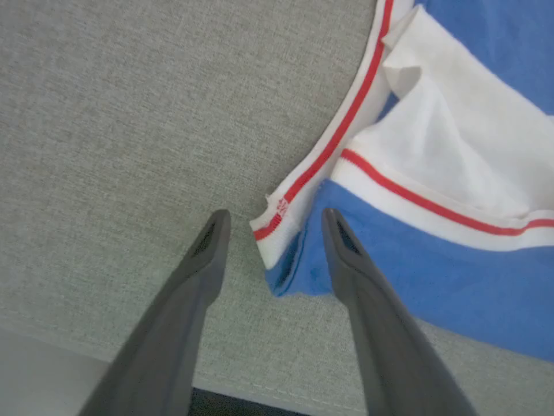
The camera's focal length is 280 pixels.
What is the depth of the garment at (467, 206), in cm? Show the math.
Real size ~ 12.6 cm
Edges: (438, 325), (500, 80)
Apparent size = sqrt((500 - 438)**2 + (325 - 80)**2) = 253 px
Depth = focal length * real size / apparent size = 280 * 12.6 / 253 = 13.9 cm
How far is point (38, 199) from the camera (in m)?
0.116
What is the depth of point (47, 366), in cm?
12.1
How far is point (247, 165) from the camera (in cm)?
12.8
